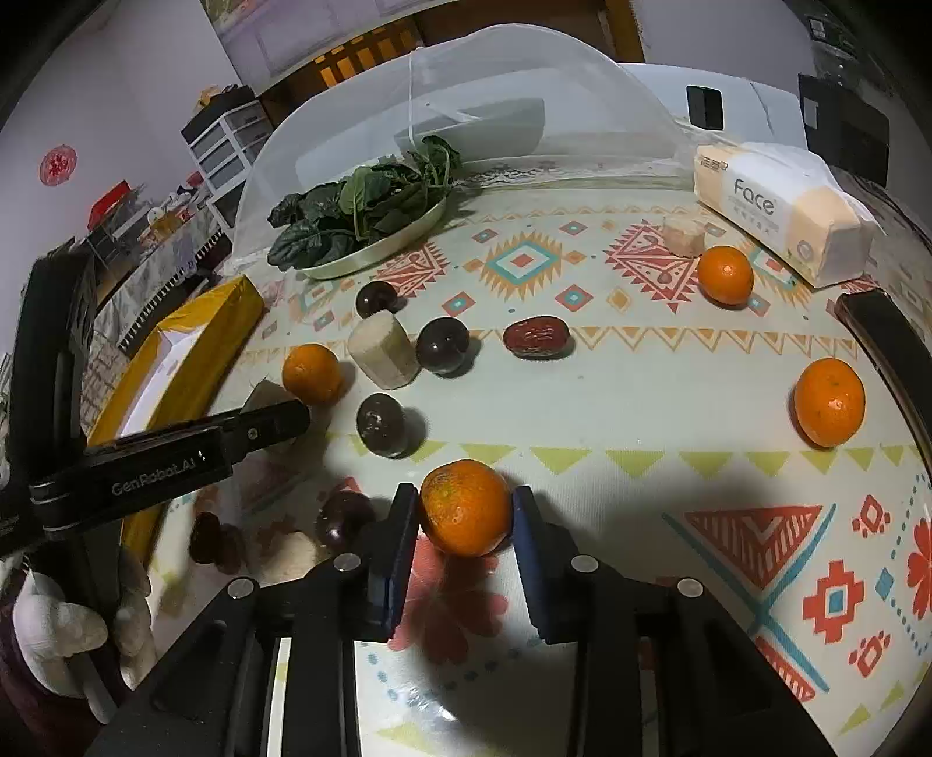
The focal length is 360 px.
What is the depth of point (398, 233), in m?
0.272
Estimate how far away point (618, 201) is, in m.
0.252
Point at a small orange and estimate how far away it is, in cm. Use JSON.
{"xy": [465, 506], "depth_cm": 10.5}
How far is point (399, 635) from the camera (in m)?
0.112
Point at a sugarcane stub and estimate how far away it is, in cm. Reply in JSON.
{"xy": [681, 236], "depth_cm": 17.8}
